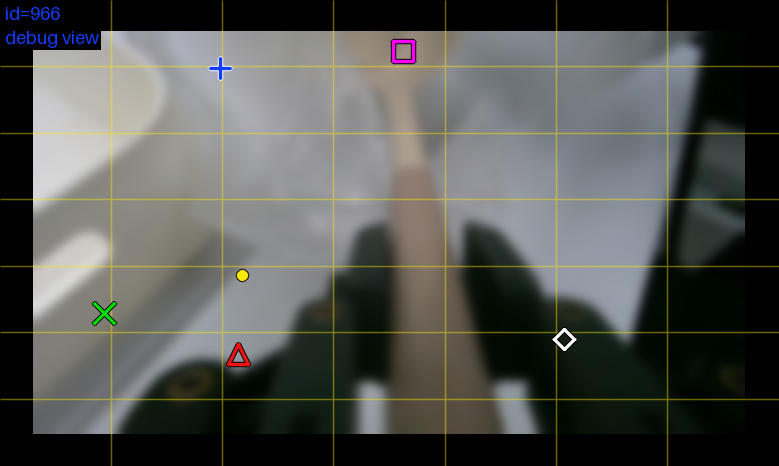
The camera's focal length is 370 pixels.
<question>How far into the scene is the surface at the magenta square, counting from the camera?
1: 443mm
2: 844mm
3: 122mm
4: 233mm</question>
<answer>4</answer>
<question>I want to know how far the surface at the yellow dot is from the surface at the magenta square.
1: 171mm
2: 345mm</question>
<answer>1</answer>
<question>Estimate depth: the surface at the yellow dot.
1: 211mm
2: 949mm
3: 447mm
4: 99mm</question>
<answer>1</answer>
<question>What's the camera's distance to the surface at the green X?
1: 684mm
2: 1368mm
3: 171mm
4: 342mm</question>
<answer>3</answer>
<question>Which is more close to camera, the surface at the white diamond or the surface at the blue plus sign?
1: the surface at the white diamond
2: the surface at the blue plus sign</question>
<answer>1</answer>
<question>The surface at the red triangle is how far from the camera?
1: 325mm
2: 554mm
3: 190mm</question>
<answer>3</answer>
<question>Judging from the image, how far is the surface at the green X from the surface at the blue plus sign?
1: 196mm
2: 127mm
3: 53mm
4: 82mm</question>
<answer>1</answer>
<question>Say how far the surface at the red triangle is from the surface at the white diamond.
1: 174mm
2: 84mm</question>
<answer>1</answer>
